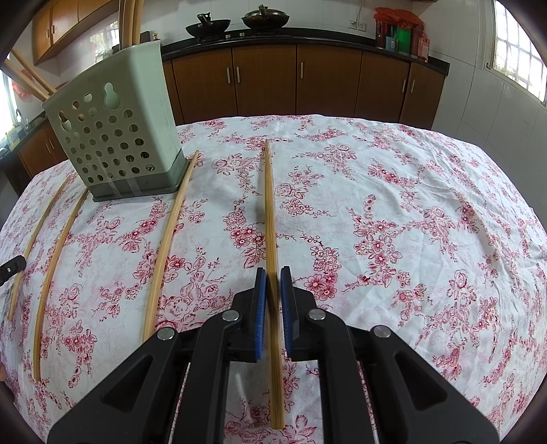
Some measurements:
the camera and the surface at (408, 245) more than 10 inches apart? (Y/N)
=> N
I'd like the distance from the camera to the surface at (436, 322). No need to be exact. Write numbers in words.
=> four inches
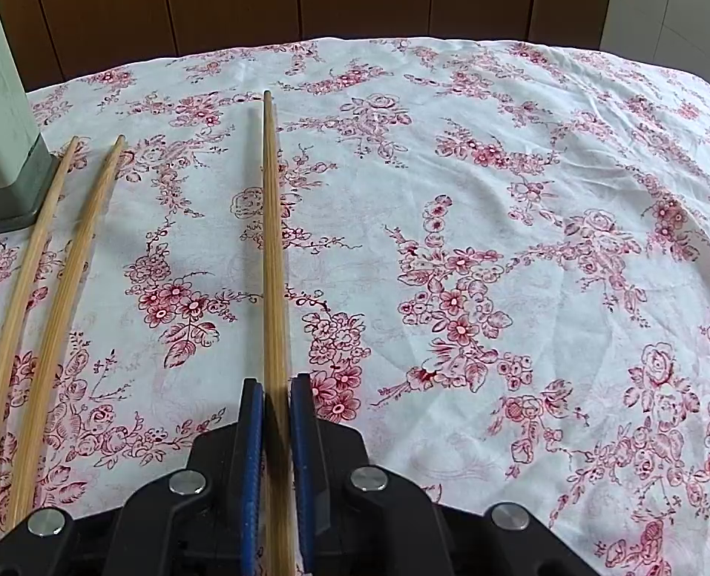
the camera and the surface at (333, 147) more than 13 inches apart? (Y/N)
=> N
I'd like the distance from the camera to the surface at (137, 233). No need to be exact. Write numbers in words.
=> seven inches
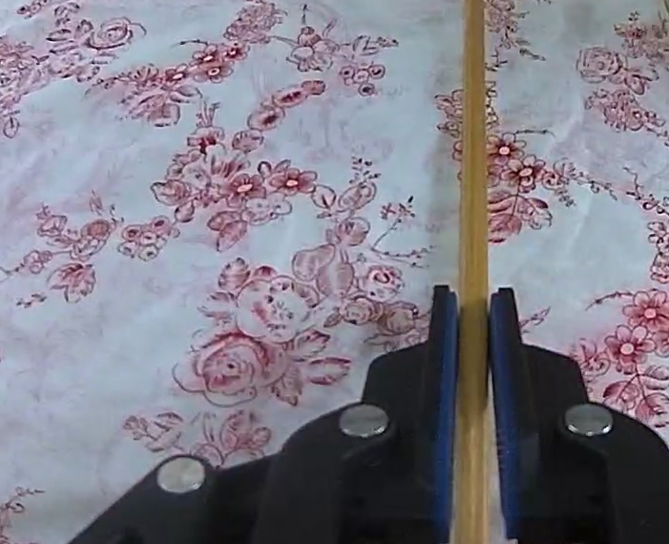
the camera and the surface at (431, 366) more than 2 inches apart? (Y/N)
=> Y
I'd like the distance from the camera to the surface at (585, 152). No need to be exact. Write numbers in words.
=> six inches
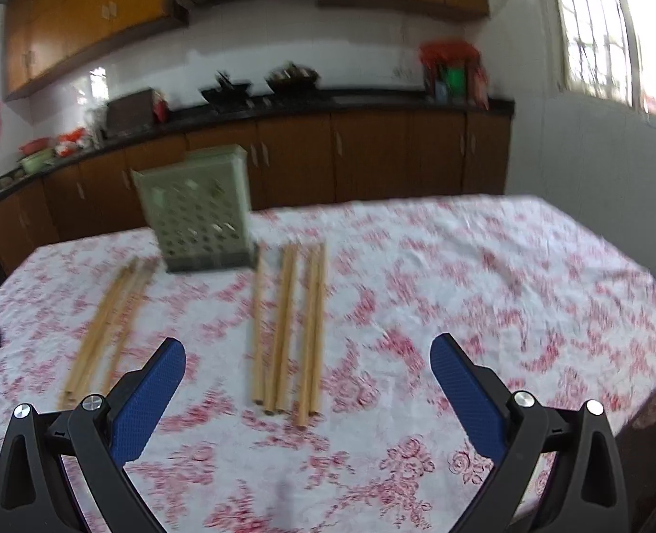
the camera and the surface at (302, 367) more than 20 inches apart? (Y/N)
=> N
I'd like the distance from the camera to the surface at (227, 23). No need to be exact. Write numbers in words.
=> fifty-five inches
